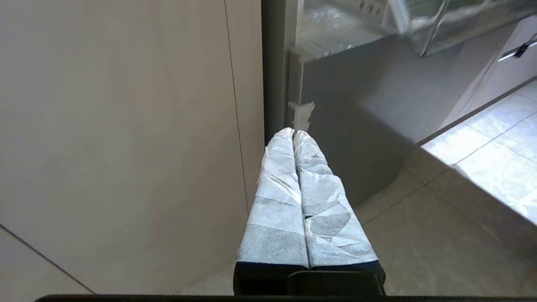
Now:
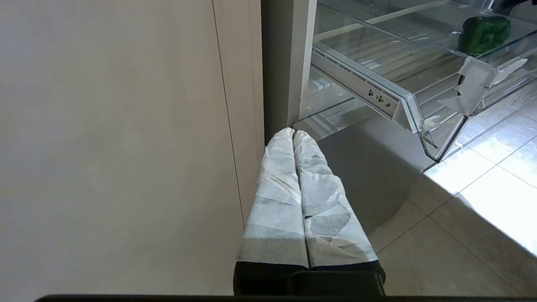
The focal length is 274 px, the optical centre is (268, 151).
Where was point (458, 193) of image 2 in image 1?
[455, 165]
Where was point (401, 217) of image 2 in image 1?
[399, 185]
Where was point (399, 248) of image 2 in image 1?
[396, 214]
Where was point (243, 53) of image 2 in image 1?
out of view
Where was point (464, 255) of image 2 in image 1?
[460, 219]
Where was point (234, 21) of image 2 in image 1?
out of view
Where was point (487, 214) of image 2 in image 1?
[483, 183]
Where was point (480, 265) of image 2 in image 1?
[475, 228]
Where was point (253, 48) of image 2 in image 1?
out of view
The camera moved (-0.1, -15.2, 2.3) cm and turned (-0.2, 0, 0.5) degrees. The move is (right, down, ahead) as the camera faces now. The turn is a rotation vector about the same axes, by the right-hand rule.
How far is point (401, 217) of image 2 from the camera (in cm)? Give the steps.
Same point in image 1: (399, 185)
Lens distortion: small
With the camera's turn undone = (399, 185) rotated by (0.2, 0, -0.5) degrees = (399, 183)
Parallax in y = 183 - 217 = -34 px
Pixels from centre = 183 - 151 = 32 px
Depth = (focal length × move down - pixels from centre × move ahead) / parallax = (274 × (-15.2) - 32 × 2.3) / (-34) = (-4164.8 - 73.6) / (-34) = -4238.4 / (-34) = 124.7 cm
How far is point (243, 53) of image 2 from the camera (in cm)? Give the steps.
Same point in image 1: out of view, so can't triangulate
Depth by eye ≈ 38.2 cm
